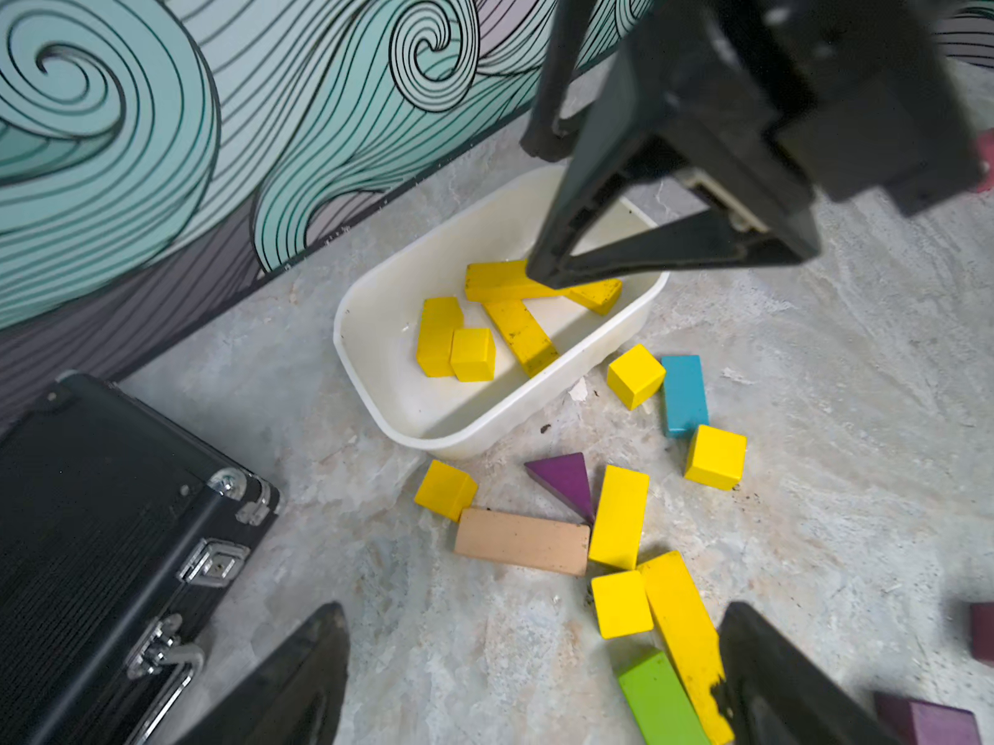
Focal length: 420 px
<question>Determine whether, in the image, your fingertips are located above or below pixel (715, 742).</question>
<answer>The fingertips appear above pixel (715, 742) in the image.</answer>
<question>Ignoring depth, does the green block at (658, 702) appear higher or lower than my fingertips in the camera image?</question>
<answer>The green block at (658, 702) is lower in the camera image.</answer>
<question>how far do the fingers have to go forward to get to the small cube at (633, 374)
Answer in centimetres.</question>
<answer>Roughly 21.3 cm ahead of the tips.</answer>
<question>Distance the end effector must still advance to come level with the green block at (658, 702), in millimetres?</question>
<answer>Close to 62 mm.</answer>
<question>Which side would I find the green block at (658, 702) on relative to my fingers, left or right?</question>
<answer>My answer: right.</answer>
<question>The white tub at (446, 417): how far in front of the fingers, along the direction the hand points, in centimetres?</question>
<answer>22.7 cm or so.</answer>
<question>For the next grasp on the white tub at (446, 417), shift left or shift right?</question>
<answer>I'm going with left.</answer>
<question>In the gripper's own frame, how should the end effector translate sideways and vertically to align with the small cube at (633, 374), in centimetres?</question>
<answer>Shift 7.4 cm to the right and 4.7 cm down.</answer>
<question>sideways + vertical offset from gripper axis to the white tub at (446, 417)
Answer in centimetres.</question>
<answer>Aligning the claw with the white tub at (446, 417) in gripper coordinates takes 6.9 cm to the left and 9.0 cm down.</answer>
